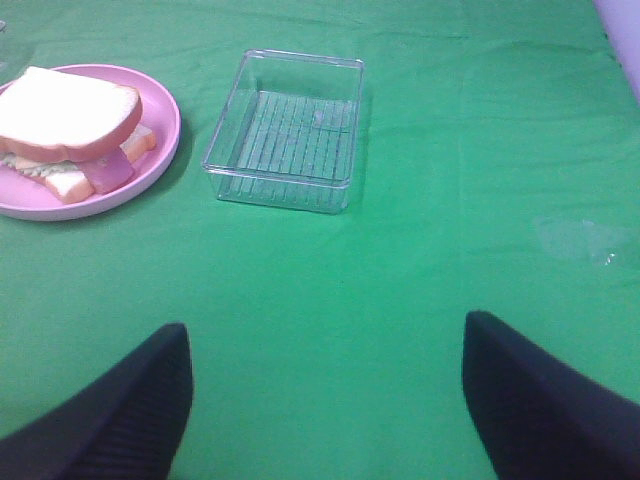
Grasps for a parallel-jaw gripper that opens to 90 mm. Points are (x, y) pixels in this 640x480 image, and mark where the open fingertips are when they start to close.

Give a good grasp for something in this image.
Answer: [[208, 123], [252, 121]]

